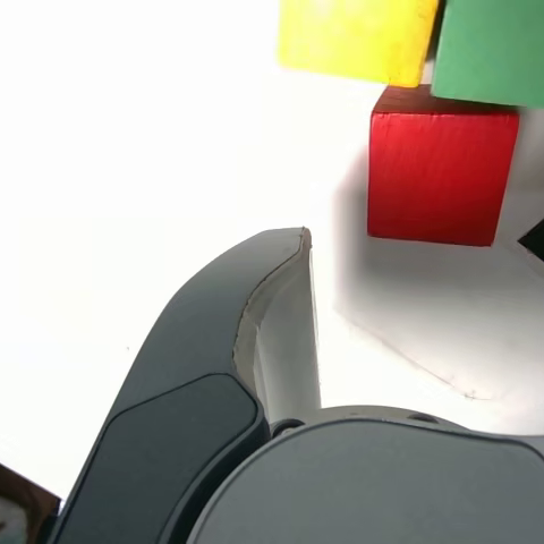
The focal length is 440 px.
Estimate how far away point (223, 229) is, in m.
0.208
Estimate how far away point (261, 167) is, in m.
0.186
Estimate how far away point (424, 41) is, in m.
0.112
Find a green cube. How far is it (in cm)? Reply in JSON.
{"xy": [524, 49], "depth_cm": 10.6}
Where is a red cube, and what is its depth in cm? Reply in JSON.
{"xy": [442, 172], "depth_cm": 12.9}
